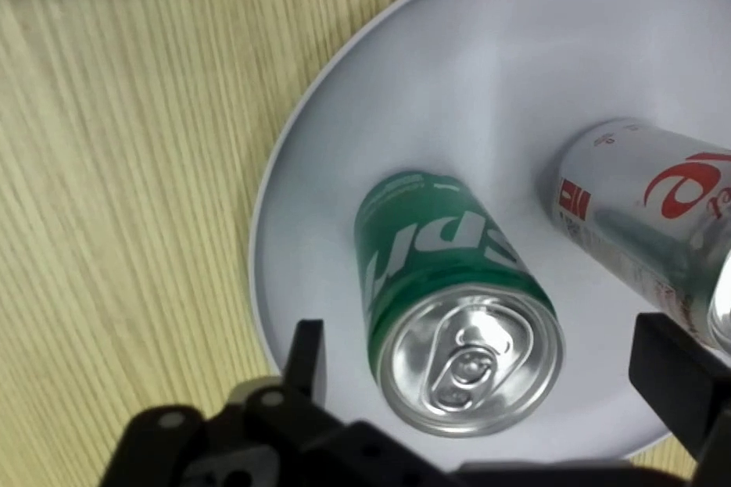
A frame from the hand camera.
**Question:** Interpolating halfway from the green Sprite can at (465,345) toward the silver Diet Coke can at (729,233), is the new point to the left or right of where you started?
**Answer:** Right

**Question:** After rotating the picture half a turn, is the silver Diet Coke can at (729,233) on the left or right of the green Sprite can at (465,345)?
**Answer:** Left

